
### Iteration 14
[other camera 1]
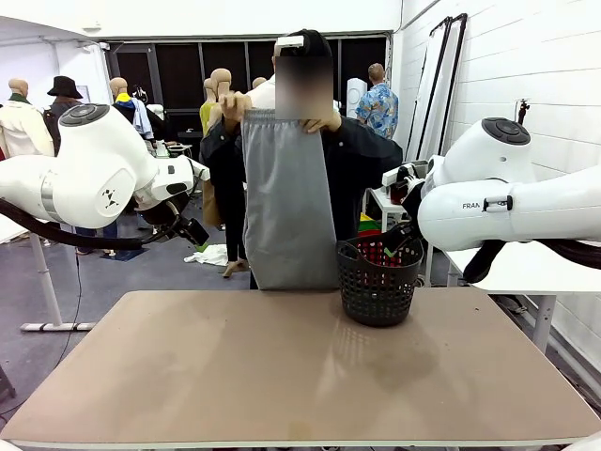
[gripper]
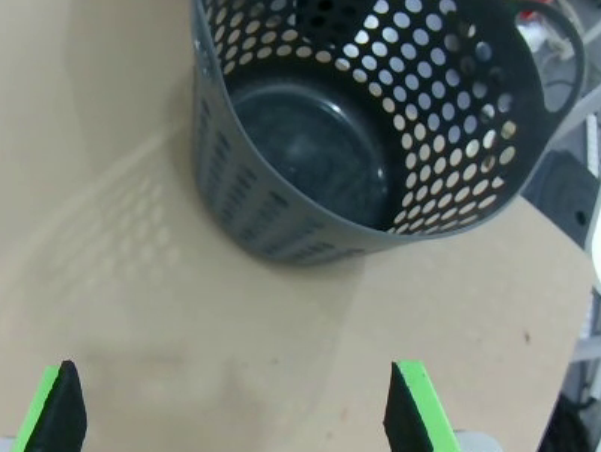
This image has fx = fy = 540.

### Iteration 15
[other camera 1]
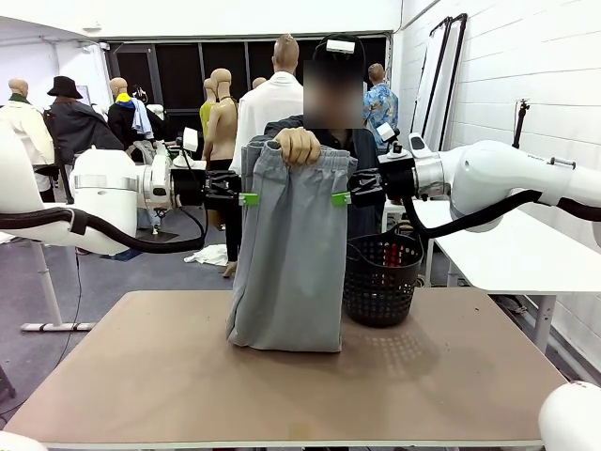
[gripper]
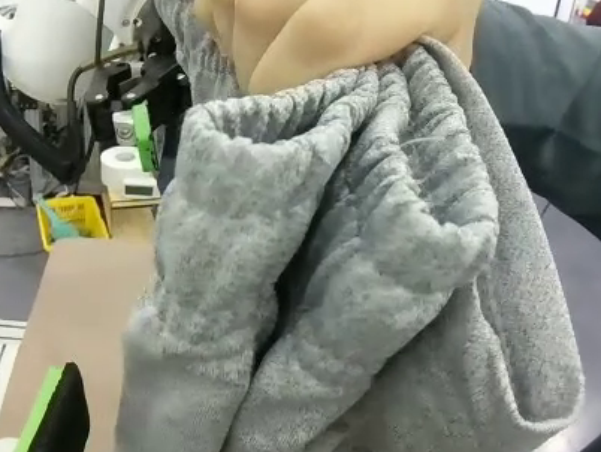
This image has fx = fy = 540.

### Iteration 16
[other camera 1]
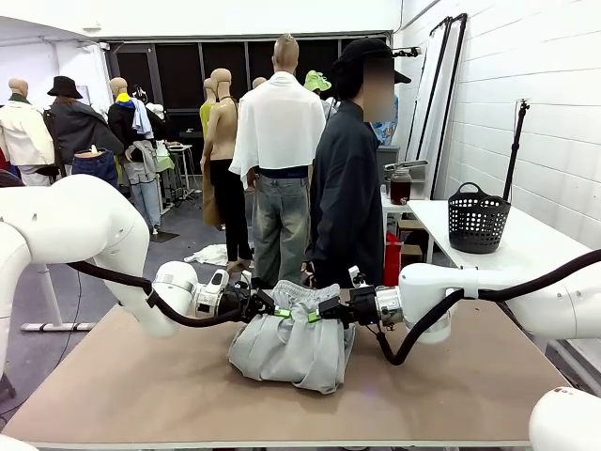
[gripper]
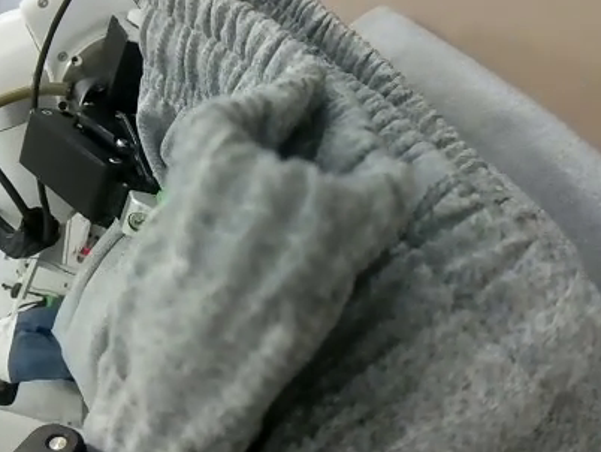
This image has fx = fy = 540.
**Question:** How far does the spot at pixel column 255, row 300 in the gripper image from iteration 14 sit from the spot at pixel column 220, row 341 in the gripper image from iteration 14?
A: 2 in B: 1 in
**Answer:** A

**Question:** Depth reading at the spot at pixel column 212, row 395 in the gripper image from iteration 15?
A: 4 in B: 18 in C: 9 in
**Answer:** A

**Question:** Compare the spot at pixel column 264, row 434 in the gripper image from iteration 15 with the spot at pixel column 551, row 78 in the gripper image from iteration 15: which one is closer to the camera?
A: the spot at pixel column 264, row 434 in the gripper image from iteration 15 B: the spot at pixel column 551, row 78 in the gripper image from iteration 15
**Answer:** A

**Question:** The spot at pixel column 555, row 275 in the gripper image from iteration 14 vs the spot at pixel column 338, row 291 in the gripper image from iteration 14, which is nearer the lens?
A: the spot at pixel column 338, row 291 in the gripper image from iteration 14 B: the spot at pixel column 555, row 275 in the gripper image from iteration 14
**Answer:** A

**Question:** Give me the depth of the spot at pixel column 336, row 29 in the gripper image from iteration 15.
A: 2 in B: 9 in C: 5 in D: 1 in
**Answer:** C

